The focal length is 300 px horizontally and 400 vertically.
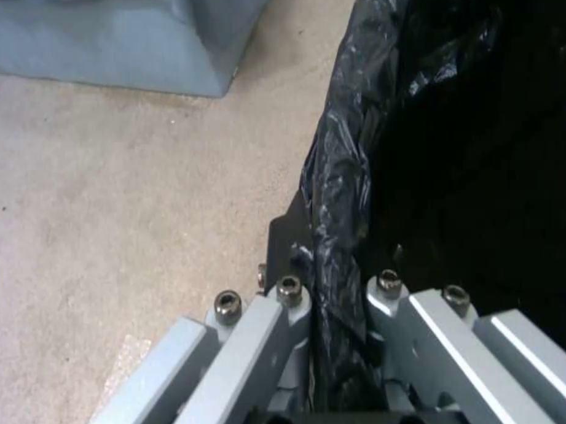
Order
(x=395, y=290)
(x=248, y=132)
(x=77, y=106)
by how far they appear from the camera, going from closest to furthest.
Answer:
(x=395, y=290)
(x=248, y=132)
(x=77, y=106)

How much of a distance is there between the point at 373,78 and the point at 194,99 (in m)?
0.56

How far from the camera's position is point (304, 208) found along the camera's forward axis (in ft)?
0.45

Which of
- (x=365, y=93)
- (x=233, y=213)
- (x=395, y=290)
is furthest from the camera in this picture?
(x=233, y=213)

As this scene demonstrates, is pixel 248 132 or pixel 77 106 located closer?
pixel 248 132

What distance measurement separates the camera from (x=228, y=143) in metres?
0.56

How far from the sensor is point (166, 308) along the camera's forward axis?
1.483 ft

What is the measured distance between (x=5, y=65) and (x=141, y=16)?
56.9cm

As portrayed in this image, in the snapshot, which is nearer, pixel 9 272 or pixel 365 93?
pixel 365 93

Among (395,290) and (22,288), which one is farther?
(22,288)

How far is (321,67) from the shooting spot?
1.952 feet

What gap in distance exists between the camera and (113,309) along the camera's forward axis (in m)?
0.47

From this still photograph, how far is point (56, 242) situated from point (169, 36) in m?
0.35

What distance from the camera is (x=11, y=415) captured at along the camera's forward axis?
42.9cm

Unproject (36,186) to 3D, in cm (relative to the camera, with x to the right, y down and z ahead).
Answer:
(-51.3, -4.0, 61.9)

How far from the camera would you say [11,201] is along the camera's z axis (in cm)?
61.5

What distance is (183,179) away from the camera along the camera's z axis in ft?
1.80

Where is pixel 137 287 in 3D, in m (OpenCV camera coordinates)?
(-0.231, 0.090, 0.476)

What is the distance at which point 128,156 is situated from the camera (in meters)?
0.60

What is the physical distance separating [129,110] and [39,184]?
0.21 m

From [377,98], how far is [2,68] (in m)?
1.07

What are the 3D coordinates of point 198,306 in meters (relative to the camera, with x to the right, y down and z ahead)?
(-0.125, 0.105, 0.444)

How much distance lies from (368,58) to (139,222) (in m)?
0.50
